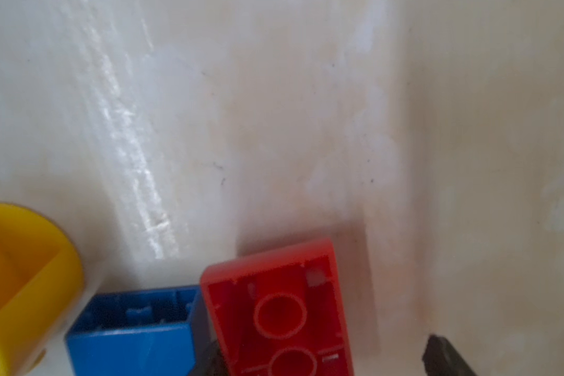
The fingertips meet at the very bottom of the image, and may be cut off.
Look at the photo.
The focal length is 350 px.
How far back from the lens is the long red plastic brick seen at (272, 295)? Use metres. 0.08
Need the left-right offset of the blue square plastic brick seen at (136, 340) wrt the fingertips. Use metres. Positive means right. -0.05
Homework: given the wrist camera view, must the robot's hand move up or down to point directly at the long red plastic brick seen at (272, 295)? up
